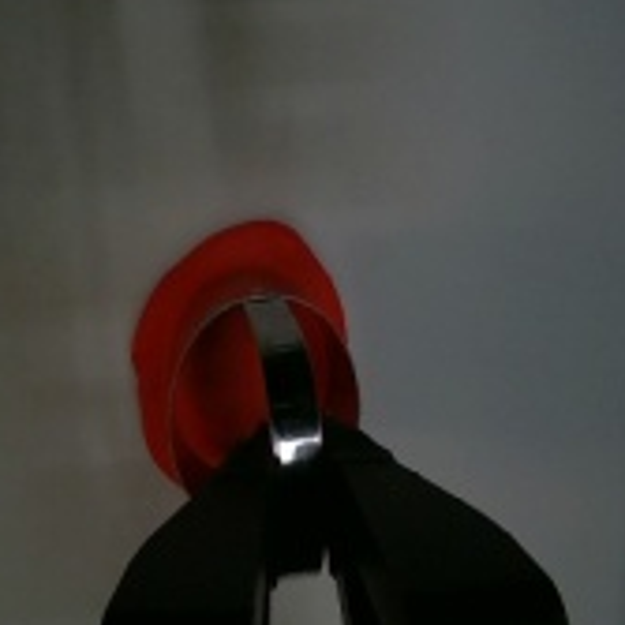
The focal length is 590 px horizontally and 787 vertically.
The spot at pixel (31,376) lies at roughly 20.8 cm from the camera.
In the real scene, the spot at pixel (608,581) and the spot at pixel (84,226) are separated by 24.0 cm, point to point.
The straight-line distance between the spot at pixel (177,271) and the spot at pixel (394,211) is 8.0 cm.
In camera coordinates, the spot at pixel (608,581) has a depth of 25.4 cm.
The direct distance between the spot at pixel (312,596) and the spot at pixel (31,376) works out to 12.9 cm.
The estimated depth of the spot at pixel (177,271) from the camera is 20.7 cm.
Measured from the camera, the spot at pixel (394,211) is 21.8 cm away.
